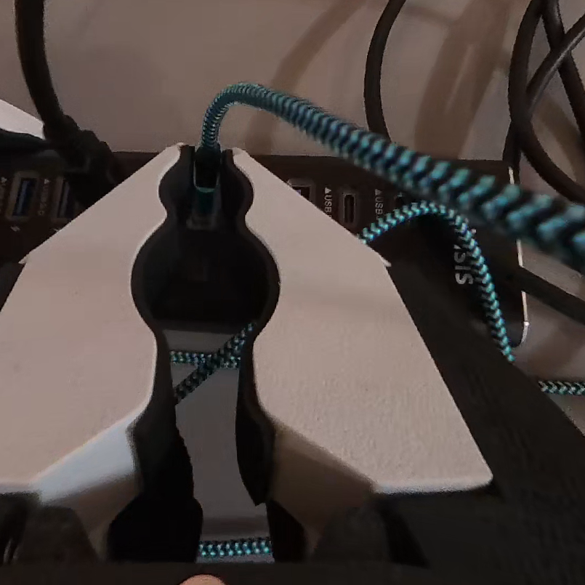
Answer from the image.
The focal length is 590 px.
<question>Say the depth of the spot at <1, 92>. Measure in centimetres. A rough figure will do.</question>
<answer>20 centimetres</answer>
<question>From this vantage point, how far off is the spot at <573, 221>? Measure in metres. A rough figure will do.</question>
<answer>0.07 metres</answer>
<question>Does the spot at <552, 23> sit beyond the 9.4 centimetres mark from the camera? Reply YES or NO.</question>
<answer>YES</answer>
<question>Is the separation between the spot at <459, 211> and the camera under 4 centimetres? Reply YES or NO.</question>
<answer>NO</answer>
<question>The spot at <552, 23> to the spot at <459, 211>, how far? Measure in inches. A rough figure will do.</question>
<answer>6 inches</answer>
